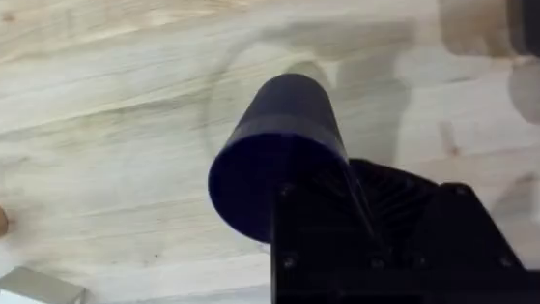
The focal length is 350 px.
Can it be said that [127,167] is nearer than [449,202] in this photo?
No

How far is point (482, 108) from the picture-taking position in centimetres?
41.6

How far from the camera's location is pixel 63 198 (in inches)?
19.67

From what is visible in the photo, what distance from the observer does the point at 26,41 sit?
0.47 meters

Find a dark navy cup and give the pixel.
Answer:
(280,154)

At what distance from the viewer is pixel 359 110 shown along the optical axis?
0.43 m

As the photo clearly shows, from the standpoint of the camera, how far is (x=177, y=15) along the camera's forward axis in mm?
437

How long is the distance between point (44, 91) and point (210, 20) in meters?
0.25

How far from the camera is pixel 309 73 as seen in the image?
16.96 inches

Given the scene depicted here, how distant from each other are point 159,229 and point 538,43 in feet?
1.60

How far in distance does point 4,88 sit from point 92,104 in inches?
5.20

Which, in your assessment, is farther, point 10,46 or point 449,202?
point 10,46

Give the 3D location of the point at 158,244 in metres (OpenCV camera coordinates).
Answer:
(-0.157, 0.130, 0.495)

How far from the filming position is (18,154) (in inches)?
19.51

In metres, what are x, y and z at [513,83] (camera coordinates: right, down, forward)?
(0.278, -0.078, 0.407)

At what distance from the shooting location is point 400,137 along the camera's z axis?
1.417ft

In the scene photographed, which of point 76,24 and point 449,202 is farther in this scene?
point 76,24

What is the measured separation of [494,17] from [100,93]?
0.49 m
